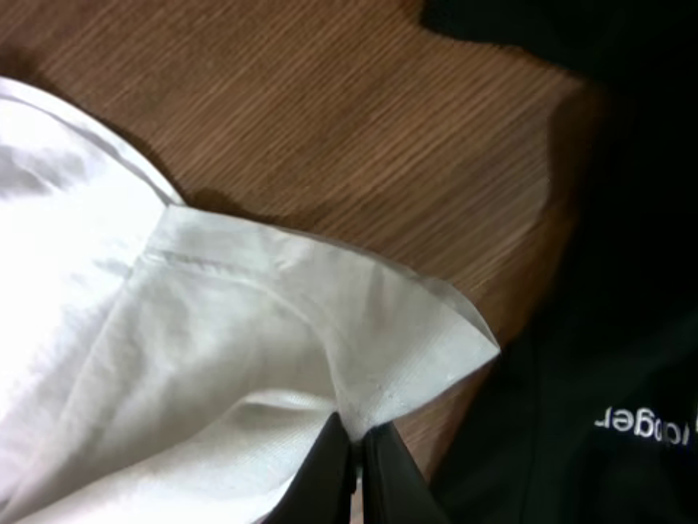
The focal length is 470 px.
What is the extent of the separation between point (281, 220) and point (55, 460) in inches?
6.14

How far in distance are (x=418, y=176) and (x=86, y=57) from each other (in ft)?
0.473

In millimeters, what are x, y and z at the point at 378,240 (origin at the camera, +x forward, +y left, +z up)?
(201, -13, 9)

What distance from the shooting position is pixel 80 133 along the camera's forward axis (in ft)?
0.640

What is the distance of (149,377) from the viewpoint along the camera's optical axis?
0.213 metres

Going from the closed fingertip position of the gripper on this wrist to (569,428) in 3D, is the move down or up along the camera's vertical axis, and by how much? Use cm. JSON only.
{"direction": "down", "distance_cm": 3.3}

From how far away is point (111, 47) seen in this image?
191 millimetres

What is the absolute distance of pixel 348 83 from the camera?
0.190 m

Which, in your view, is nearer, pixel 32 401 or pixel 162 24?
pixel 162 24

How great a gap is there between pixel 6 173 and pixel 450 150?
0.182m

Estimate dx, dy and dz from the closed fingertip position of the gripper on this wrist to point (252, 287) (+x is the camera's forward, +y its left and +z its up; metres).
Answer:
(0.111, 0.043, 0.023)

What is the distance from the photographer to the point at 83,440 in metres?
0.219

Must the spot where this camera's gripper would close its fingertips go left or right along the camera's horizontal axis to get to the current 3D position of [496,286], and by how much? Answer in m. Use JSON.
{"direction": "right", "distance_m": 0.063}

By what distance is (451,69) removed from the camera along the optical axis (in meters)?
0.188

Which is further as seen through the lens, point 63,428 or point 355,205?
point 63,428

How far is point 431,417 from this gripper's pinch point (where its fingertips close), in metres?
0.132

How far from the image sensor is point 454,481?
0.690ft

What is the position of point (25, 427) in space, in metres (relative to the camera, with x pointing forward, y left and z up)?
(0.223, 0.153, -0.078)

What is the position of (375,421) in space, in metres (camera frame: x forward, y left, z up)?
(0.084, -0.005, -0.029)

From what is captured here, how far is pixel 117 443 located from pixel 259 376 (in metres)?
0.075

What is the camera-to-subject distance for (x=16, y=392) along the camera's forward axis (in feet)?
0.724

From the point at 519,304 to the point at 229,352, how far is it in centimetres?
13.0

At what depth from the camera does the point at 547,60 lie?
0.604ft

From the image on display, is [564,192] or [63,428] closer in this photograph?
[564,192]

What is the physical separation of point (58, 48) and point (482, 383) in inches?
8.99
